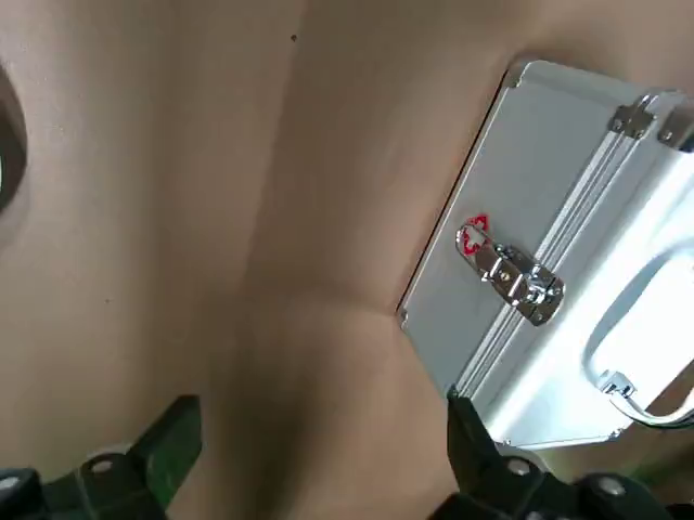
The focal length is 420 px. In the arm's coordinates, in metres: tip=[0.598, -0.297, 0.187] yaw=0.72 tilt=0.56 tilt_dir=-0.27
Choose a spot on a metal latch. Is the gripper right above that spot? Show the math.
Metal latch: at (512, 270)
Going straight down, the gripper lands at: (257, 200)
Error right in the picture ≈ 0.143 m
Error up in the picture ≈ -0.022 m
Picture right, in the arm's axes = (cos(yaw), sin(yaw)) = (cos(0.72), sin(0.72)) = (0.752, 0.659)
Picture up, in the arm's axes = (-sin(yaw), cos(yaw)) = (-0.659, 0.752)
Move = error right * picture right + error up * picture up = 0.143 * (0.752, 0.659) + (-0.022) * (-0.659, 0.752) = (0.122, 0.078) m
Goal = tip + move = (0.598, -0.297) + (0.122, 0.078) = (0.720, -0.219) m
Length of the move = sqrt(0.122^2 + 0.078^2) = 0.145 m
Lined up (within 0.02 m)? 0.145 >= 0.02, so no
